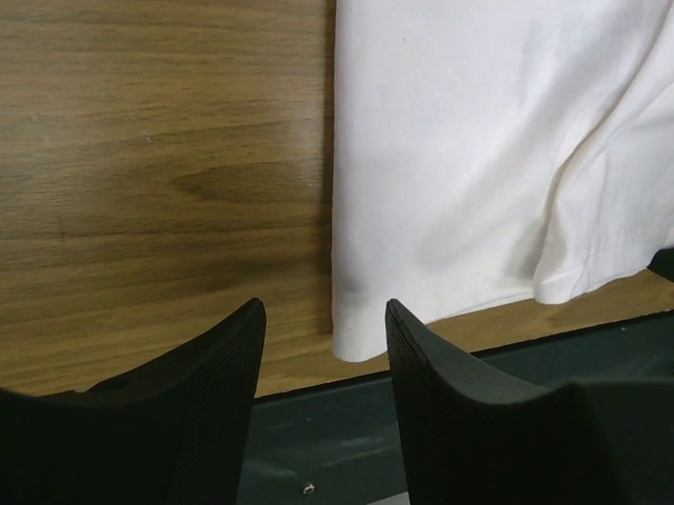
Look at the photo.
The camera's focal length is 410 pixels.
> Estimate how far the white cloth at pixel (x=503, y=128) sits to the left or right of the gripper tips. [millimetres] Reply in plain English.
The off-center distance of the white cloth at pixel (x=503, y=128) from the gripper centerline is 72 millimetres to the right.
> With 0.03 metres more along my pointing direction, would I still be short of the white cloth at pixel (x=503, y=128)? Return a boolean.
True
